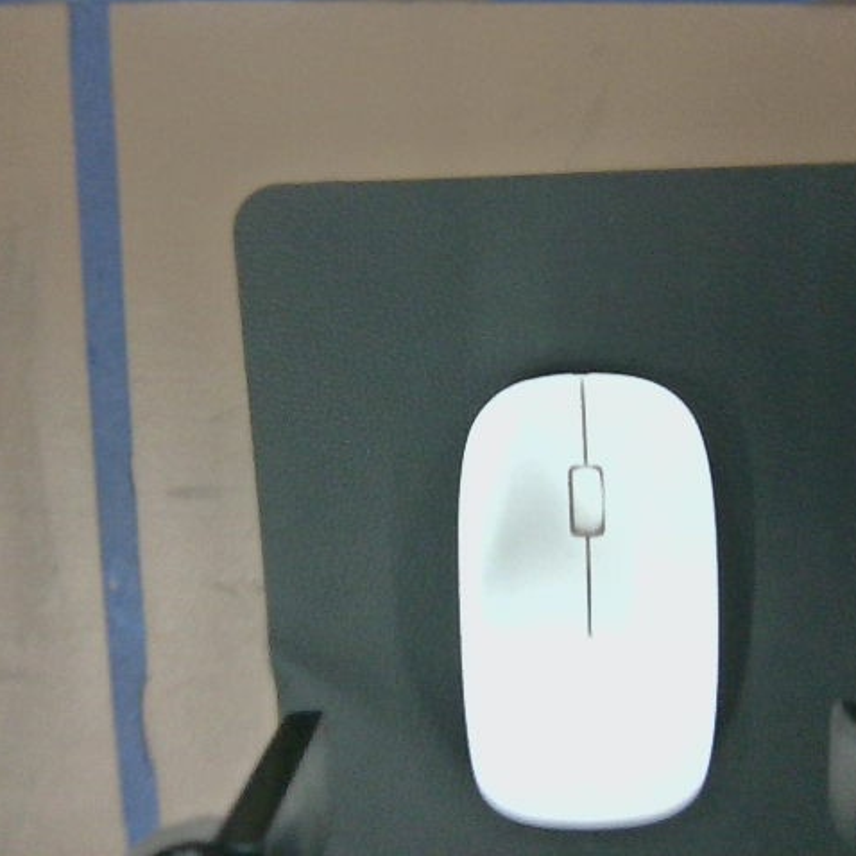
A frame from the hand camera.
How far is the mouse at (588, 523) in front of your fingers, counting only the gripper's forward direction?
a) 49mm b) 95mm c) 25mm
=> c)
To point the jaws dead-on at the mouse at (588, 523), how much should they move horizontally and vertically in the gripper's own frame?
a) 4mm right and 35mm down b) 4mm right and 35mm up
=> b)
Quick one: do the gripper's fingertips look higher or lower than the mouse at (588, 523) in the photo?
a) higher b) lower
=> b)
